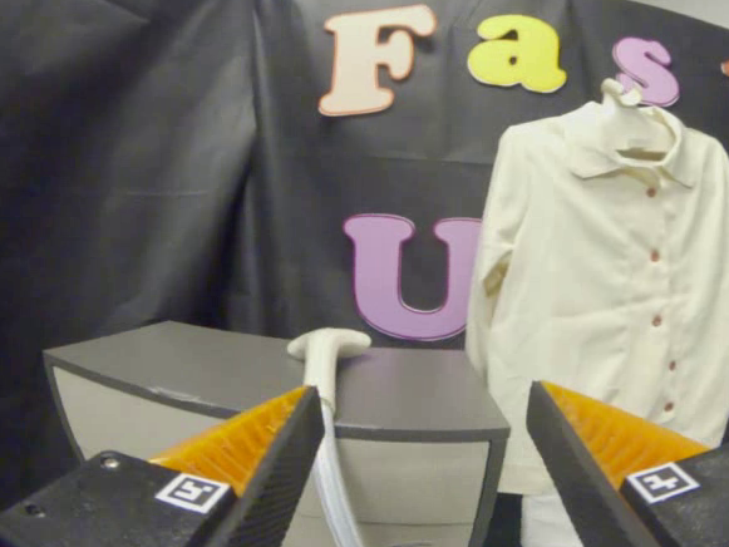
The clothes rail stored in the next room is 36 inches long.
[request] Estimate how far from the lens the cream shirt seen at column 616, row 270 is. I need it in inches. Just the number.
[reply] 17.8
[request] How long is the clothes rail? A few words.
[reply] 36 inches long
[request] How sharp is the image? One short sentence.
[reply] The image is somewhat soft and lacks fine detail.
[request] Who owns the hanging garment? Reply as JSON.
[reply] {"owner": null, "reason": "can't tell from the photo"}
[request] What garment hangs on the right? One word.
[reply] Shirt
